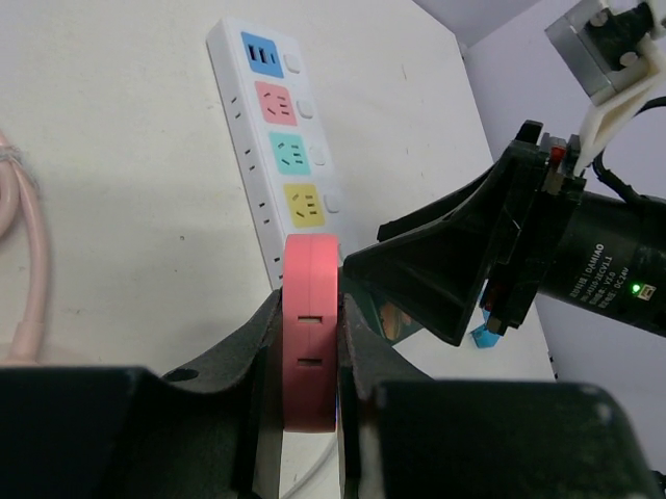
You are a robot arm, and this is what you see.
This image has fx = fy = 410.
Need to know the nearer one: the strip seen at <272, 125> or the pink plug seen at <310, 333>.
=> pink plug
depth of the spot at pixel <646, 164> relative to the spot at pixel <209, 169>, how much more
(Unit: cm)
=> 33.7
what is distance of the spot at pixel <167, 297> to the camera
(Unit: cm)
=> 24.7
